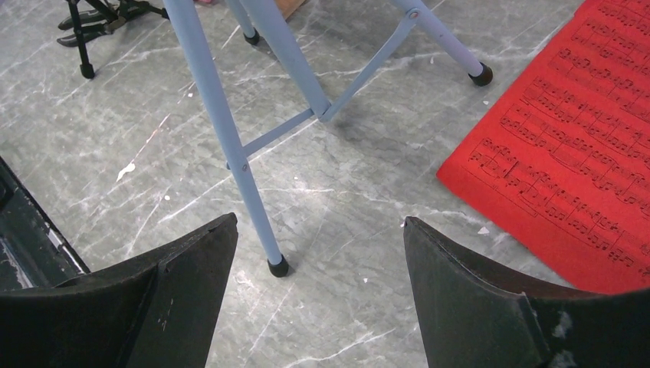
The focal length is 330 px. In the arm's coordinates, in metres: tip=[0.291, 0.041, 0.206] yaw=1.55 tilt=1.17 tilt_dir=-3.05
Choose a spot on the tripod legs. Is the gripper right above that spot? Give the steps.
Tripod legs: at (223, 130)
Where the gripper would land: (376, 254)
Error right in the image: about -0.071 m
Error up in the image: about 0.067 m
Image right, in the arm's axes = (cos(yaw), sin(yaw)) = (cos(1.55), sin(1.55)) = (0.021, 1.000)
Image up, in the arm's axes = (-sin(yaw), cos(yaw)) = (-1.000, 0.021)
Move = error right * image right + error up * image up = -0.071 * (0.021, 1.000) + 0.067 * (-1.000, 0.021) = (-0.068, -0.070) m
Target = tip + move = (0.291, 0.041) + (-0.068, -0.070) = (0.223, -0.029) m
Distance to move = sqrt((-0.068)^2 + (-0.070)^2) = 0.098 m
Lined up (within 0.02 m)? 0.098 >= 0.02, so no
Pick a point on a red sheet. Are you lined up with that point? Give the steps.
Red sheet: at (567, 152)
Where the gripper would land: (376, 254)
Error right in the image: about 0.186 m
Error up in the image: about 0.092 m
Image right, in the arm's axes = (cos(yaw), sin(yaw)) = (cos(1.55), sin(1.55)) = (0.021, 1.000)
Image up, in the arm's axes = (-sin(yaw), cos(yaw)) = (-1.000, 0.021)
Move = error right * image right + error up * image up = 0.186 * (0.021, 1.000) + 0.092 * (-1.000, 0.021) = (-0.088, 0.188) m
Target = tip + move = (0.291, 0.041) + (-0.088, 0.188) = (0.203, 0.229) m
Distance to move = sqrt((-0.088)^2 + 0.188^2) = 0.208 m
Lined up (within 0.02 m)? 0.208 >= 0.02, so no
